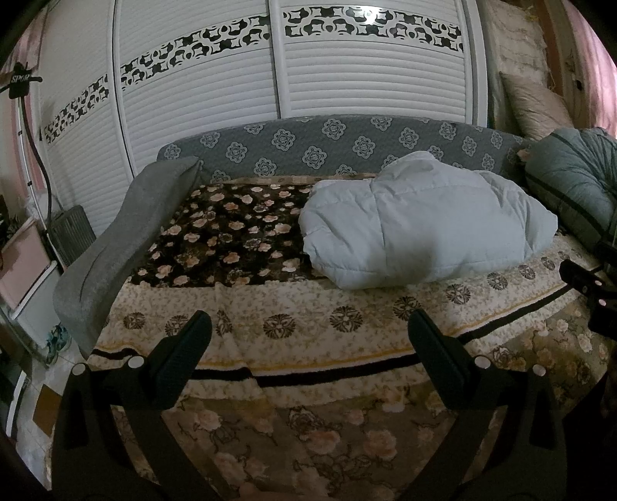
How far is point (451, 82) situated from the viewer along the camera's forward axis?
0.818 meters

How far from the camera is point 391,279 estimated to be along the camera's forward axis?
0.336 meters

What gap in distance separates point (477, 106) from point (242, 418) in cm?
148.7

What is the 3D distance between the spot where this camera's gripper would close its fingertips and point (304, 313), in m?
0.232

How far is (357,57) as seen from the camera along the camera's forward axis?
79.4 centimetres

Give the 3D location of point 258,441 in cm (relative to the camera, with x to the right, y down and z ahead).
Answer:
(-5.1, 21.0, 18.8)

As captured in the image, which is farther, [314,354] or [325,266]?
[325,266]

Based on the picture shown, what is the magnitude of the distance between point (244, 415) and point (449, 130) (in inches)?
41.29

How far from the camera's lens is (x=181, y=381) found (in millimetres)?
72

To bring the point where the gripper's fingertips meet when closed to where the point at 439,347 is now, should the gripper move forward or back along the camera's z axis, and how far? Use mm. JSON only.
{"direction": "back", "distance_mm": 56}

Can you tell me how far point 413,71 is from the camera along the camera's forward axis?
813 mm

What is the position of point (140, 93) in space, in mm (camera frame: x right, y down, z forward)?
(-874, -802, 825)

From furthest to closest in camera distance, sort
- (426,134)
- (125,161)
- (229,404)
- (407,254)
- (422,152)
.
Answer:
(125,161) > (426,134) > (422,152) > (407,254) > (229,404)

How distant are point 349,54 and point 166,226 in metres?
1.003

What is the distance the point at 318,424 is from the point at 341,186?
39.9 cm

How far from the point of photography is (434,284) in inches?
14.57

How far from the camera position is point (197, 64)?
79.7 cm

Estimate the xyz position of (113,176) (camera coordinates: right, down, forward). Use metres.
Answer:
(-1.158, -0.420, 1.035)

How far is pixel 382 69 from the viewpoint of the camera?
0.820m

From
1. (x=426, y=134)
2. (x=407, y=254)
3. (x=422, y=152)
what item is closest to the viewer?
(x=407, y=254)

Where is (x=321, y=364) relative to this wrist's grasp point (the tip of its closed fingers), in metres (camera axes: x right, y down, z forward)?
(0.020, 0.117, 0.148)

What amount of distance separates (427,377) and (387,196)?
293 millimetres

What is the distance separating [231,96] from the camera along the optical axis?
0.904m

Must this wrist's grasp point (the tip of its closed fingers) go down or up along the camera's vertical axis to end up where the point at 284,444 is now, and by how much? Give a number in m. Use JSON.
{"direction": "down", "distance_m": 0.176}

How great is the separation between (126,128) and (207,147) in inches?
27.15

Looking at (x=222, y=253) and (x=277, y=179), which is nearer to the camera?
(x=222, y=253)

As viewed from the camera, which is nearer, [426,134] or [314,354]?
[314,354]
